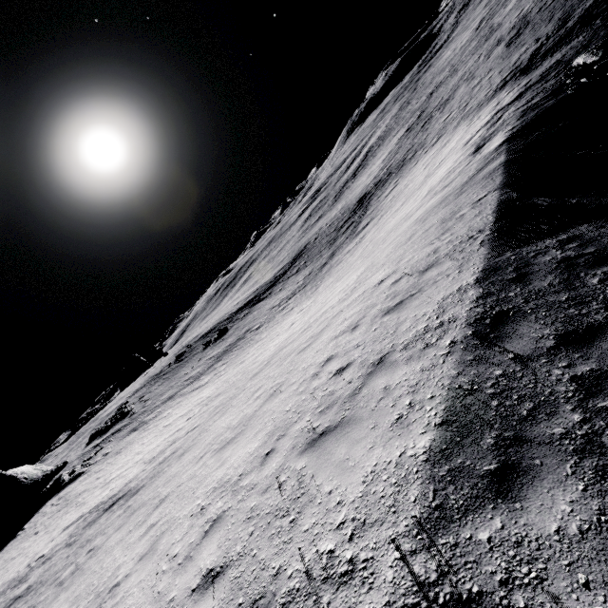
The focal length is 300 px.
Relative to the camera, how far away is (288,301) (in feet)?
113

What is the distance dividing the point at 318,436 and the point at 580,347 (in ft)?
13.2

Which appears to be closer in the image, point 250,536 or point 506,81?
point 250,536

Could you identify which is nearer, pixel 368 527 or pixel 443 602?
pixel 443 602

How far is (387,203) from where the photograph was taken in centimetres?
3228

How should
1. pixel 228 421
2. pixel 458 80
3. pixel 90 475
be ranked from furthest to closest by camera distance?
1. pixel 458 80
2. pixel 90 475
3. pixel 228 421

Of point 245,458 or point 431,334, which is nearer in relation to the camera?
point 431,334

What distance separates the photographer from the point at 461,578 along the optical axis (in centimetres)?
249

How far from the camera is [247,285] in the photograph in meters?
77.1

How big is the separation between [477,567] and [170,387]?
3627 centimetres

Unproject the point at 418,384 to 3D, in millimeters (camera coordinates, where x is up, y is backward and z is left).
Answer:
(-1248, -4727, -1780)

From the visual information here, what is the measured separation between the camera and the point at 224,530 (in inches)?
191

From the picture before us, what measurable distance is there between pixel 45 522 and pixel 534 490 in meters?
26.0

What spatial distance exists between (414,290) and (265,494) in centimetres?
595

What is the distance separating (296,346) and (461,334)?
8159mm

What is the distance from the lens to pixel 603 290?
4.69 metres

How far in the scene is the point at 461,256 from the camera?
7996 millimetres

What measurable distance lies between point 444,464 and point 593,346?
8.37 ft

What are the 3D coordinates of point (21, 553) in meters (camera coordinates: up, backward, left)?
(-12.96, -15.80, 14.69)

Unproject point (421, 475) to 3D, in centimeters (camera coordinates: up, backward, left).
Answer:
(-190, -337, -130)

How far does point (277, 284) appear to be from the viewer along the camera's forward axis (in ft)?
153

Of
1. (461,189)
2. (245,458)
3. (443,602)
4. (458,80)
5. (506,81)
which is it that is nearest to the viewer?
(443,602)

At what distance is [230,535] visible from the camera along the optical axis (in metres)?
4.65
